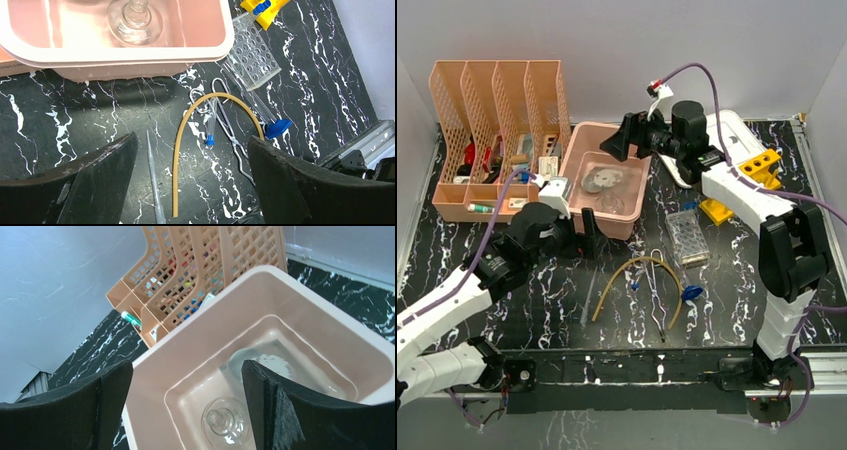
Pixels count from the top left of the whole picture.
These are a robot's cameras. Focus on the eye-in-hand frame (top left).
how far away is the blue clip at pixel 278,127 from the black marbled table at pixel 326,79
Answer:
24.7 cm.
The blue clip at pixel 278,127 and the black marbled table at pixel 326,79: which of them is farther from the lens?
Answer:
The black marbled table.
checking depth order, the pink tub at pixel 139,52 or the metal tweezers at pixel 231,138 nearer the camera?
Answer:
The pink tub.
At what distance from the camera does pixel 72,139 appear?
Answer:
27.8 cm.
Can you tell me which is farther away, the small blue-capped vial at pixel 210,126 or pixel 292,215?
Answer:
The small blue-capped vial at pixel 210,126.
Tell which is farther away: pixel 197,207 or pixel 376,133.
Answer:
Pixel 376,133.
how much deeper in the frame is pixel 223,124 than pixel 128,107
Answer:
5.4 cm.
